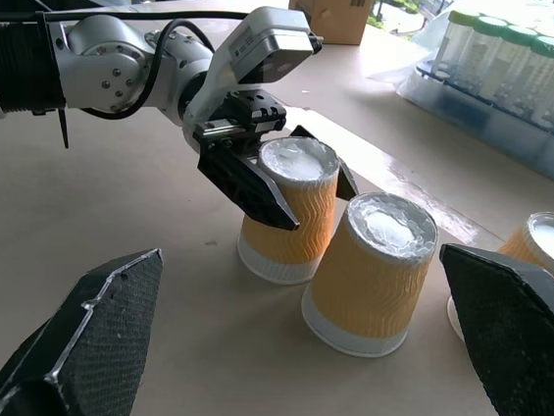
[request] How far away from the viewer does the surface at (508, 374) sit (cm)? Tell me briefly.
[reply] I'd say 7.3 centimeters.
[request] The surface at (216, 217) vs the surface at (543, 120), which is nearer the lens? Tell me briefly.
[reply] the surface at (216, 217)
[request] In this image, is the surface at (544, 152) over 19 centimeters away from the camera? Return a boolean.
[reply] True
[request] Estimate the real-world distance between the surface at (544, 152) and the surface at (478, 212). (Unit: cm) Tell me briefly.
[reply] Just about 14.2 centimeters.
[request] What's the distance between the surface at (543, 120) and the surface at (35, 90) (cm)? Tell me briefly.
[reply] About 49.5 centimeters, straight-line.
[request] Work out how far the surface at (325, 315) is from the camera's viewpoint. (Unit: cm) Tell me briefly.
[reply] Around 24.6 centimeters.
